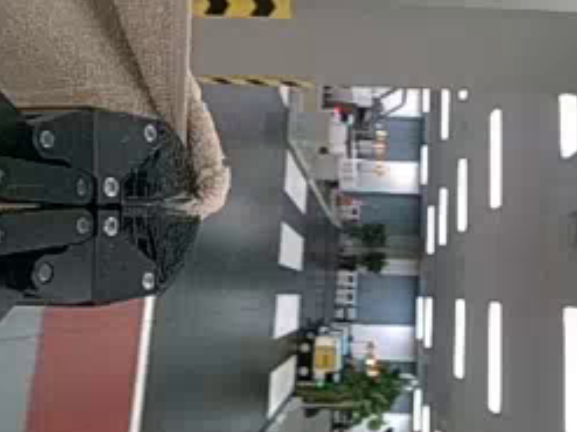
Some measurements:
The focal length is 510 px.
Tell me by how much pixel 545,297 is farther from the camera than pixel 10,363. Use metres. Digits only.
2.27
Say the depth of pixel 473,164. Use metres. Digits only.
7.49
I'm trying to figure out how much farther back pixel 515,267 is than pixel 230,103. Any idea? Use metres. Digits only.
0.99
